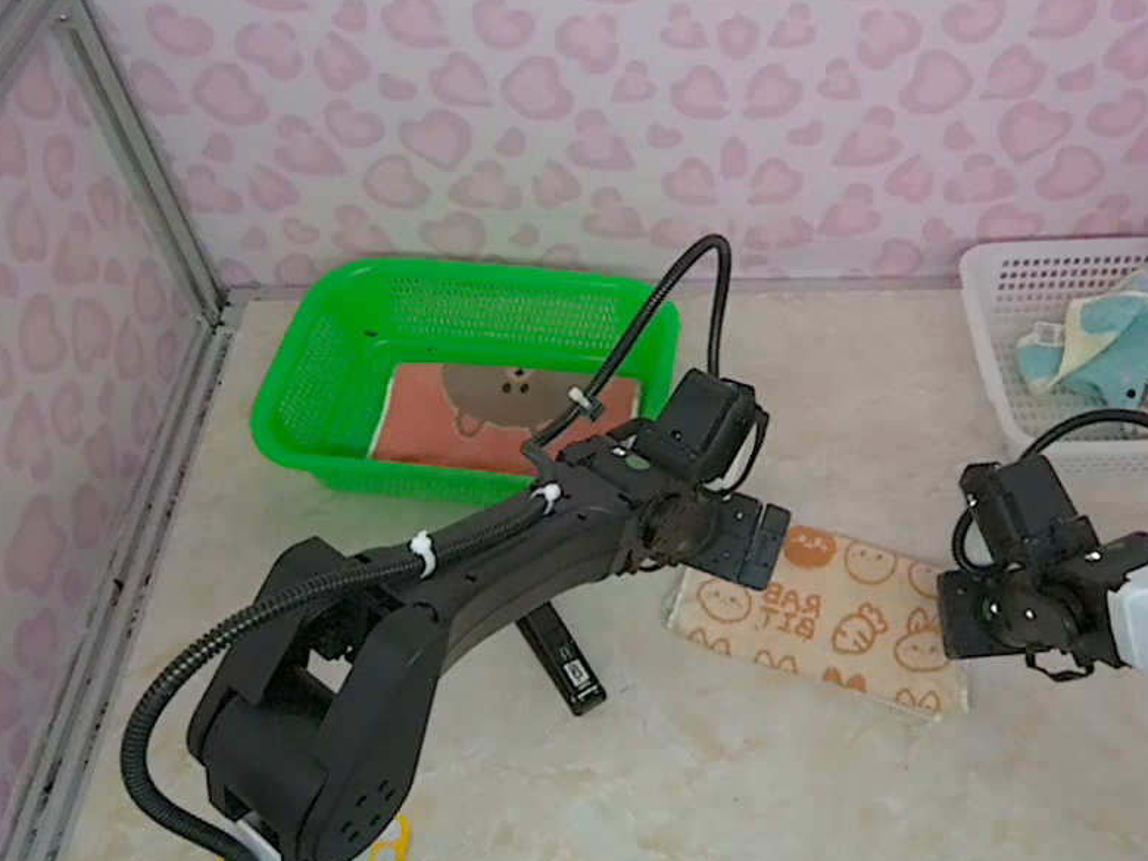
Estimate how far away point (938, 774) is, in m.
0.884
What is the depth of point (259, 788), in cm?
49.9
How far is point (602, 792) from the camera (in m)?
0.877
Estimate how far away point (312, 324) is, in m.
1.087
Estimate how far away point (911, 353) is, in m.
1.182
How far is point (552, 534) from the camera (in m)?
0.604
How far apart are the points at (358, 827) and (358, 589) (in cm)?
10.7
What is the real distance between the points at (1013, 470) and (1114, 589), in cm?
12.6
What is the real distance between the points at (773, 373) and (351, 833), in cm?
73.2
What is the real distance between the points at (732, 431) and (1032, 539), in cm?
21.2
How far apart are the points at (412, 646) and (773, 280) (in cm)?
84.2
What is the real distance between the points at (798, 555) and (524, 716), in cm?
27.6
